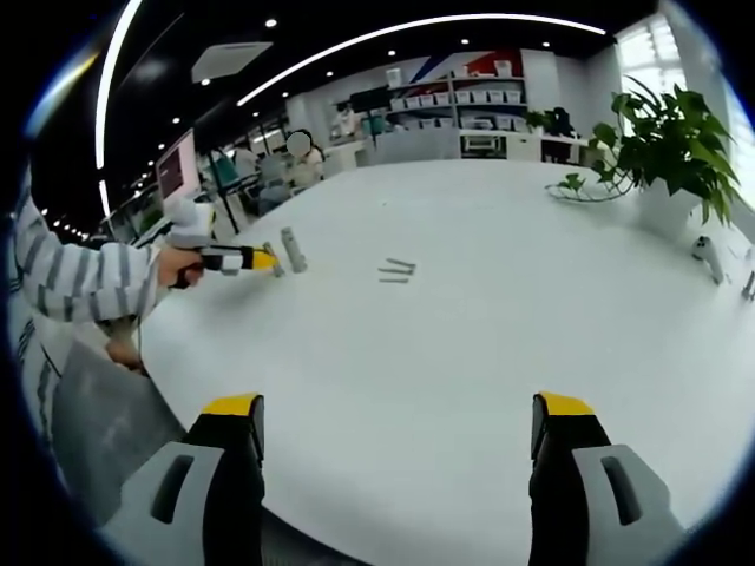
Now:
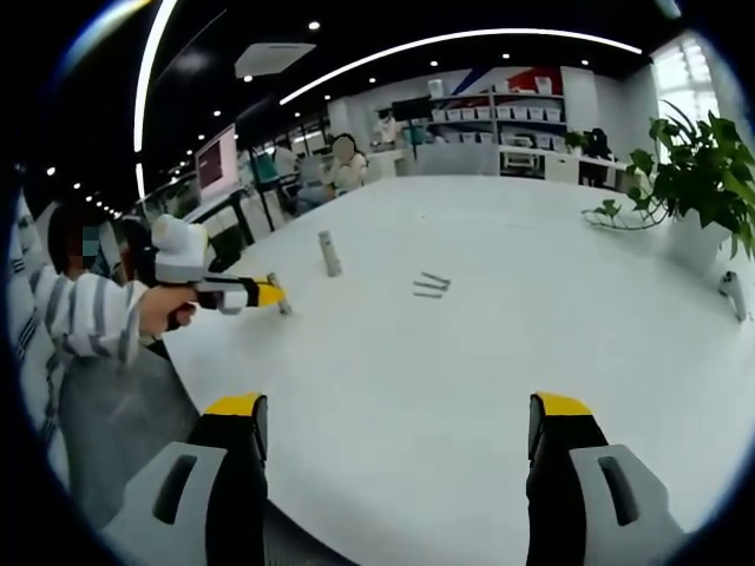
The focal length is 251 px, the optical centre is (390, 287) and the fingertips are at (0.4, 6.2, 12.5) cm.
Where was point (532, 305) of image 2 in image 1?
[501, 282]
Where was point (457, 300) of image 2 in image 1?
[423, 284]
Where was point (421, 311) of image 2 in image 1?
[389, 299]
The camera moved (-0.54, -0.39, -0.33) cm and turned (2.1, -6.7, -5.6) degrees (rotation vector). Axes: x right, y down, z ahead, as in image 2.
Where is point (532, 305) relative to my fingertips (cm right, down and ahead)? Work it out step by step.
In image 1: (501, 282)
Lens distortion: too large to triangulate
Depth by eye ≈ 27.0 cm
Right of the camera ≈ 17.3 cm
Down from the camera ≈ 2.2 cm
Offset = (right, down, depth) − fingertips = (17.3, 2.2, 27.0) − (0.4, 6.2, 12.5) = (16.9, -4.0, 14.5) cm
Between the fingers? no
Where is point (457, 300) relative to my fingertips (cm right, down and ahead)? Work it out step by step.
In image 1: (423, 284)
Lens distortion: small
With the camera's turn undone = (423, 284) rotated by (-2.1, 6.7, 5.6) degrees = (453, 298)
Parallax in x = 453 − 457 = -4 px, too small to triangulate
Depth by eye ≈ 30.8 cm
Right of the camera ≈ 8.4 cm
Down from the camera ≈ 1.5 cm
Offset = (right, down, depth) − fingertips = (8.4, 1.5, 30.8) − (0.4, 6.2, 12.5) = (8.0, -4.7, 18.3) cm
Between the fingers? no
